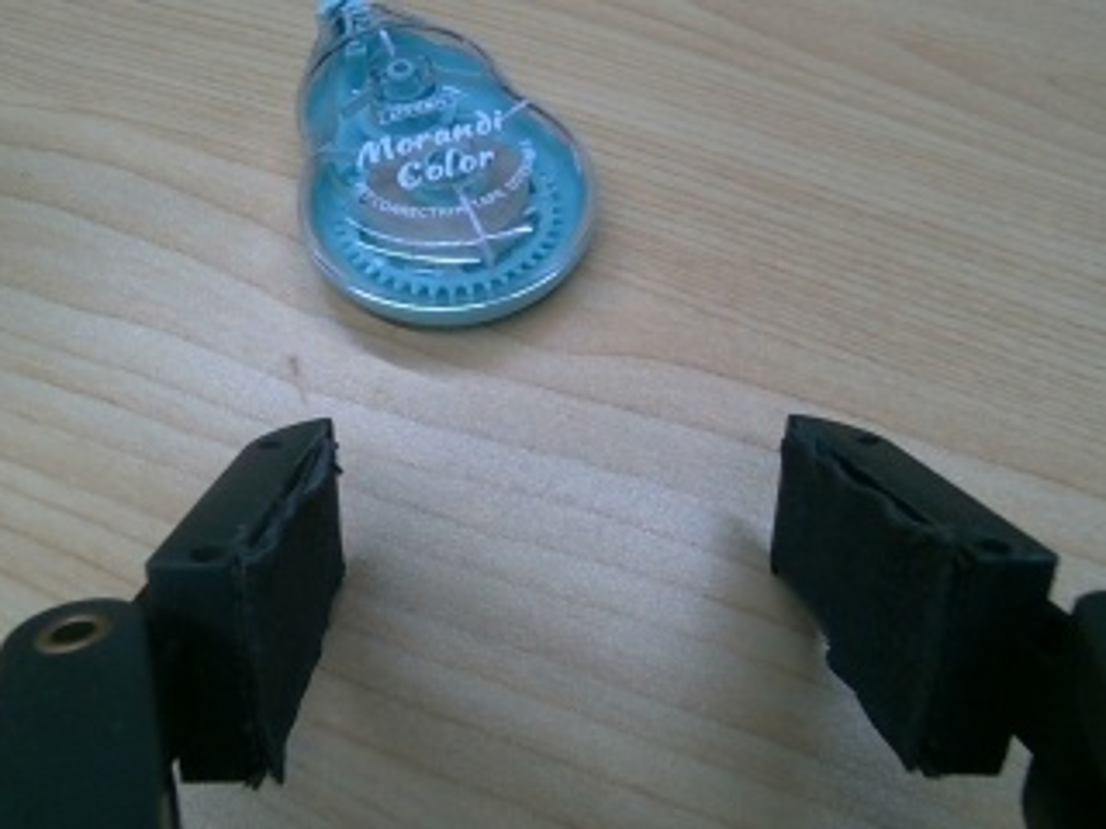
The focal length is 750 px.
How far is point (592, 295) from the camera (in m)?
0.133
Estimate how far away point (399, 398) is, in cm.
12.2
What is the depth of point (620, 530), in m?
0.111
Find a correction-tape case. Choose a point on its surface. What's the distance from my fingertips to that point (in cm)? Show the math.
Where the fingertips would meet: pixel (552, 457), depth ≈ 11.2 cm
Correction-tape case: pixel (447, 181), depth ≈ 12.5 cm
Ahead = object depth - fingertip depth = 12.5 - 11.2 = 1.3 cm
Right of the fingertips ≈ -1.6 cm
Down from the fingertips ≈ -4.5 cm
Straight-line distance = √(ahead² + right² + down²) = √(1.3² + (-1.6)² + (-4.5)²) = 4.9 cm
